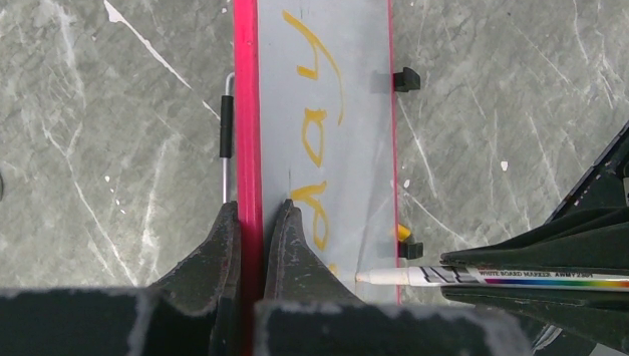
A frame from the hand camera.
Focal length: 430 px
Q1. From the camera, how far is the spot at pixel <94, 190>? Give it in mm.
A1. 336 millimeters or so.

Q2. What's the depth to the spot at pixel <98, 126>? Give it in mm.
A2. The depth is 337 millimeters.

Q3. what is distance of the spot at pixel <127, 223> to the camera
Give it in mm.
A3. It's about 343 millimeters away.

